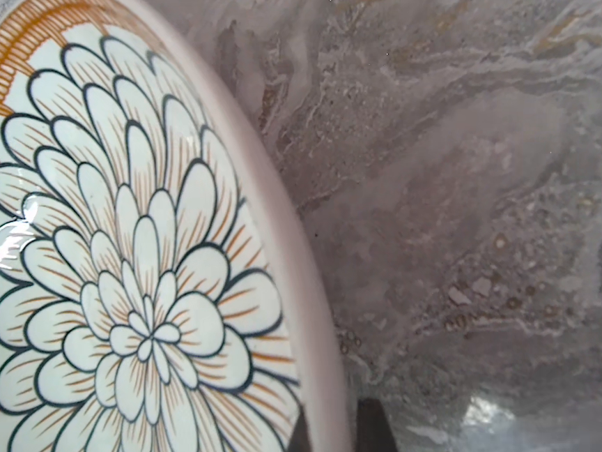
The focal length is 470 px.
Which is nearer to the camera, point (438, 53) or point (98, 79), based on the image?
point (438, 53)

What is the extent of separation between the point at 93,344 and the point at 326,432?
145 millimetres

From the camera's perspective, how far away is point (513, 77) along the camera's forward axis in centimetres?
11.5

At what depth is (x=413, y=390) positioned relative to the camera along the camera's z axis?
0.462 feet

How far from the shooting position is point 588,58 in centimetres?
10.6

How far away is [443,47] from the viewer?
123 millimetres

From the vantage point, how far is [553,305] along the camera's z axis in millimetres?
119

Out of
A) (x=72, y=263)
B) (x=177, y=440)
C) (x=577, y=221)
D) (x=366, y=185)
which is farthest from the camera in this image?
(x=72, y=263)

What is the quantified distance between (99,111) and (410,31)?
0.102 meters

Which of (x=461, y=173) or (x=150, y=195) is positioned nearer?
(x=461, y=173)

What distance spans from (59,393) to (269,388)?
0.376 feet

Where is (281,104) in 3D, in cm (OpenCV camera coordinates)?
(-0.6, -3.8, 15.1)

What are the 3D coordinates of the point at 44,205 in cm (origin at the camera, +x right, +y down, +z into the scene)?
(-9.8, -0.9, 18.9)

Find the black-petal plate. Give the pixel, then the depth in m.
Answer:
[129, 303], 0.176 m

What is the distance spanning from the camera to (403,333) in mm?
140

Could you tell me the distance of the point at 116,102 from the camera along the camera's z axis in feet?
0.489

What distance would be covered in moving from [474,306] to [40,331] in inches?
6.71

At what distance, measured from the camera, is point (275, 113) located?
0.152 meters
